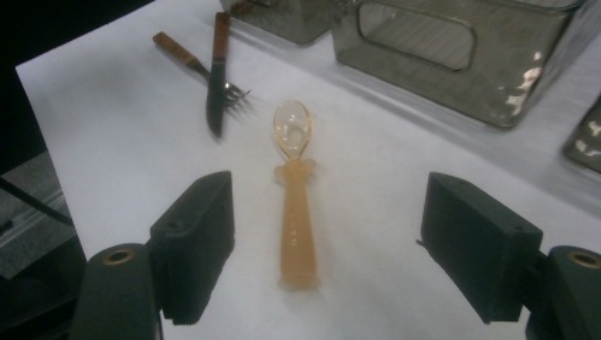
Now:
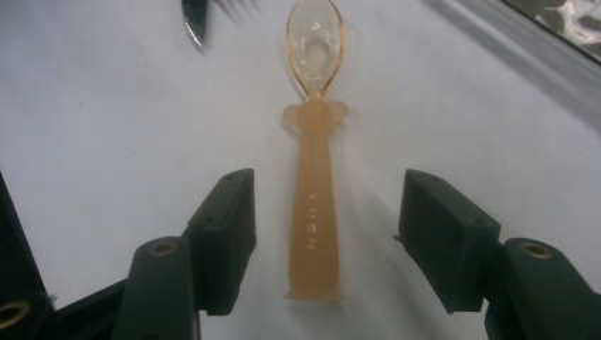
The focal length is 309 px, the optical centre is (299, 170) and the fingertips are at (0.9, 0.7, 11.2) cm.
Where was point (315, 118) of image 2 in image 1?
[294, 171]
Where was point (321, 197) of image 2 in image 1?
[299, 215]
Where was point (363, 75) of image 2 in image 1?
[326, 143]
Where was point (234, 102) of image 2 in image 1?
[240, 170]
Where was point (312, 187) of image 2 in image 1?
[293, 210]
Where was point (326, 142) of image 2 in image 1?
[303, 185]
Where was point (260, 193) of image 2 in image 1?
[259, 225]
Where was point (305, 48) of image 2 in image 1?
[287, 132]
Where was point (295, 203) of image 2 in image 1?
[283, 225]
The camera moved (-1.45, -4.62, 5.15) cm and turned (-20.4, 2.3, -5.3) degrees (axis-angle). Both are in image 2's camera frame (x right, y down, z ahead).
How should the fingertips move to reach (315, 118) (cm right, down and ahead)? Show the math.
Match in image 1: (294, 171)
Lens distortion: small
With the camera's turn undone = (294, 171) rotated by (20.4, -2.3, 5.3) degrees = (286, 55)
Parallax in y = 55 − 118 = -63 px
Pixels from centre = 55 − 170 = -115 px
Depth = (focal length × move down − pixels from centre × move ahead) ÷ parallax = (309 × (-4.62) − (-115) × 5.15) ÷ (-63) = (-1427.58 − (-592.25)) ÷ (-63) = -835.33 ÷ (-63) = 13.3 cm
Right of the camera = (x − centre x) × depth ÷ focal length = (315 − 299) × 13.3 ÷ 309 = 0.7 cm
Down from the camera = (y − centre y) × depth ÷ focal length = (118 − 170) × 13.3 ÷ 309 = -2.2 cm
Offset = (right, down, depth) − fingertips = (0.7, -2.2, 13.3) − (0.9, 0.7, 11.2) = (-0.2, -2.9, 2.1) cm
Between the fingers? no
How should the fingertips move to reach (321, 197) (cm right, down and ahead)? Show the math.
Match in image 1: (299, 215)
Lens distortion: small
With the camera's turn undone = (299, 215) rotated by (20.4, -2.3, 5.3) degrees = (287, 103)
Parallax in y = 103 − 197 = -94 px
Pixels from centre = 103 − 170 = -67 px
Depth = (focal length × move down − pixels from centre × move ahead) ÷ parallax = (309 × (-4.62) − (-67) × 5.15) ÷ (-94) = (-1427.58 − (-345.05)) ÷ (-94) = -1082.53 ÷ (-94) = 11.5 cm
Right of the camera = (x − centre x) × depth ÷ focal length = (321 − 299) × 11.5 ÷ 309 = 0.8 cm
Down from the camera = (y − centre y) × depth ÷ focal length = (197 − 170) × 11.5 ÷ 309 = 1.0 cm
Offset = (right, down, depth) − fingertips = (0.8, 1.0, 11.5) − (0.9, 0.7, 11.2) = (-0.1, 0.3, 0.3) cm
Between the fingers? yes
